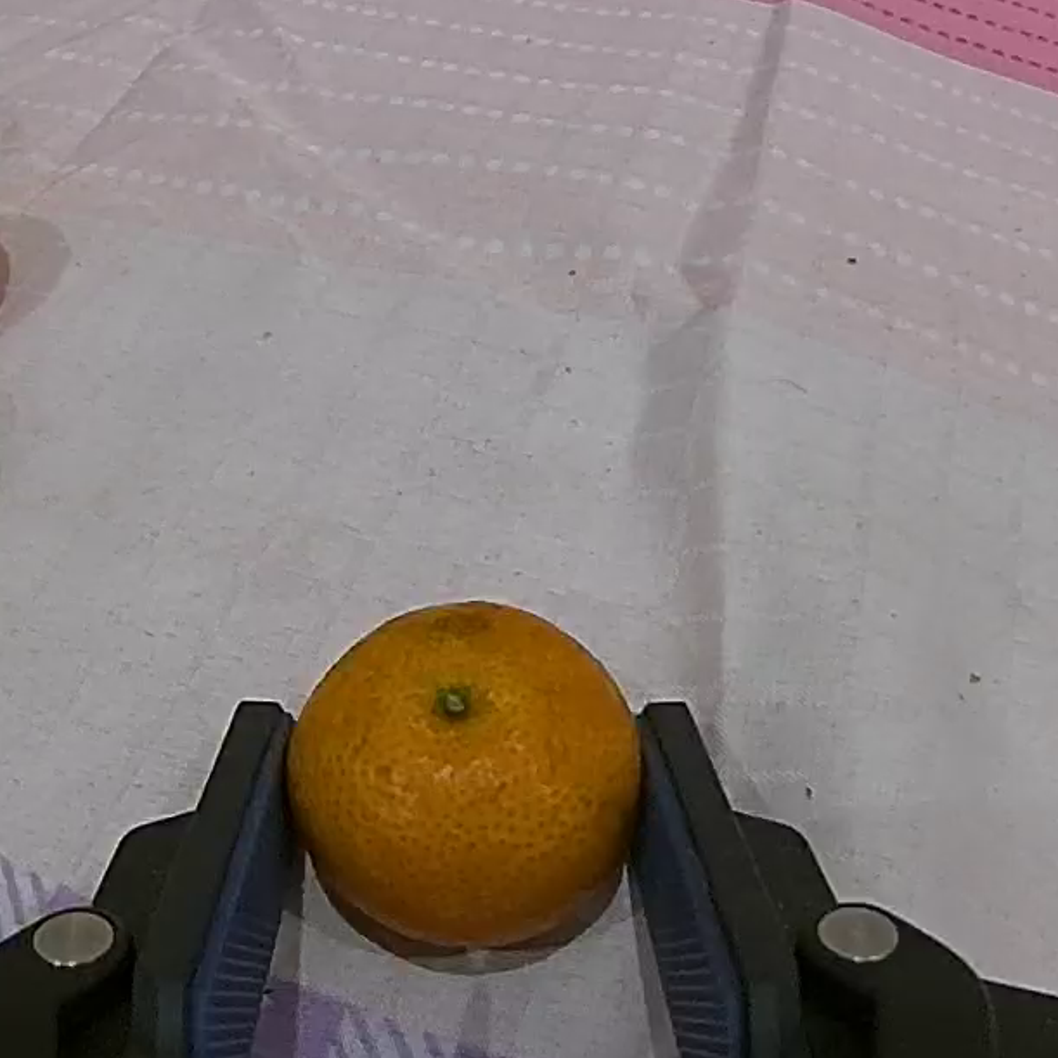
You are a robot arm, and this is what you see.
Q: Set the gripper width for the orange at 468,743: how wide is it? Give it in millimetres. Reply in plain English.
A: The real width of the orange at 468,743 is roughly 36 mm.
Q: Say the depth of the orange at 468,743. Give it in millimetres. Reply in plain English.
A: The estimated depth of the orange at 468,743 from the camera is 101 mm.
